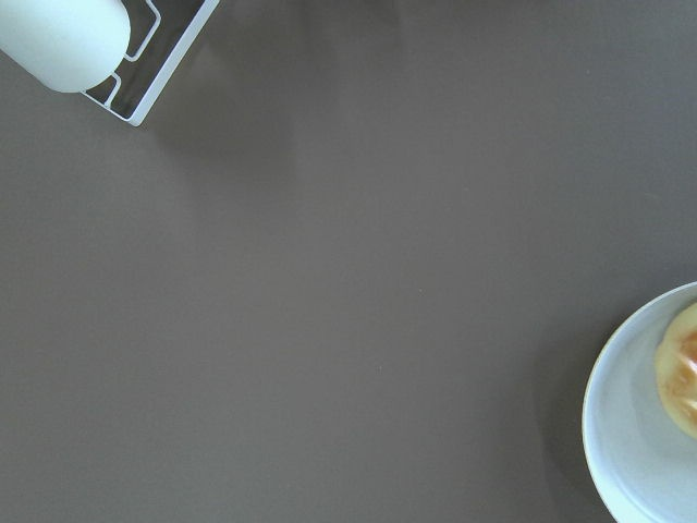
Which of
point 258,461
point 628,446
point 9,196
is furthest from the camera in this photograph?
point 9,196

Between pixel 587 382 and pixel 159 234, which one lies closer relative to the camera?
pixel 587 382

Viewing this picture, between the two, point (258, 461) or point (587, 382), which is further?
point (258, 461)

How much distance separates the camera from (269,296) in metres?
0.39

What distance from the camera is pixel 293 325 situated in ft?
1.27

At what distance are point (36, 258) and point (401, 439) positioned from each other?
328 mm

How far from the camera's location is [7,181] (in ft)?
1.39

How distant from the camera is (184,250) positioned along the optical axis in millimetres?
401

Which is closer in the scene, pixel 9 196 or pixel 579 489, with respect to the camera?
pixel 579 489

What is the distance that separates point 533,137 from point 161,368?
33.4 centimetres

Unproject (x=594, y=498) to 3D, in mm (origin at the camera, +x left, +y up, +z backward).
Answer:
(-173, -165, -356)

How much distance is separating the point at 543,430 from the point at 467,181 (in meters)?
0.19

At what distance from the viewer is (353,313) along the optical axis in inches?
15.07

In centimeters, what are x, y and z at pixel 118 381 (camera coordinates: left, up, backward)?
(18.3, -9.3, -40.2)

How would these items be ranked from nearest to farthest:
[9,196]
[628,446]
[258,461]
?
[628,446]
[258,461]
[9,196]

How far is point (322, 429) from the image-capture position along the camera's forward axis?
1.249 feet

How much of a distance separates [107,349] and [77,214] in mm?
113

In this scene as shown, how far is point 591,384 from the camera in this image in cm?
33.9

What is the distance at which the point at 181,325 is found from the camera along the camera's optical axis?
398 millimetres

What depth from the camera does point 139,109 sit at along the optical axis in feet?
1.32

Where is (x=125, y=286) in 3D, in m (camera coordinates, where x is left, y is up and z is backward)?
(0.179, -0.017, -0.406)

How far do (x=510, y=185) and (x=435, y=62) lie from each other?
11.0cm

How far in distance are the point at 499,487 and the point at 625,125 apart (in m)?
0.28
